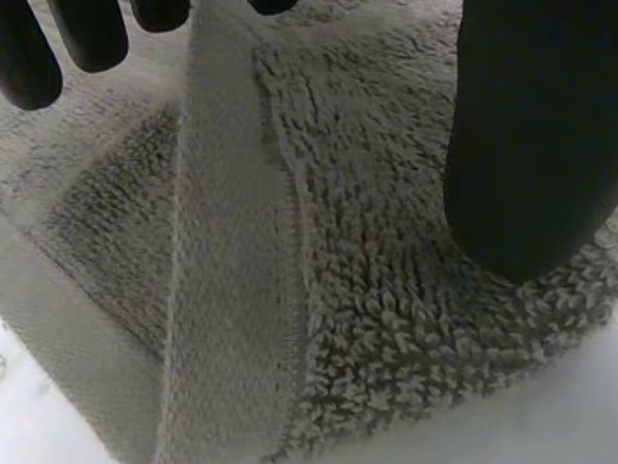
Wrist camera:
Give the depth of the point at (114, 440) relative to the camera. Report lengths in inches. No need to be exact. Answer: About 5 in from the camera.
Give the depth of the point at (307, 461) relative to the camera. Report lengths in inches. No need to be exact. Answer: About 5 in from the camera.
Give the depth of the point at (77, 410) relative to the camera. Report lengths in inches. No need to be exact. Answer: About 6 in from the camera.
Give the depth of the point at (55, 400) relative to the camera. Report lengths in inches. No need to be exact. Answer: About 6 in from the camera.
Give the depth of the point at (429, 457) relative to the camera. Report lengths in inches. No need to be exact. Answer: About 5 in from the camera.
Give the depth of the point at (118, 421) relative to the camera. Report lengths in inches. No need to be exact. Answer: About 5 in from the camera.
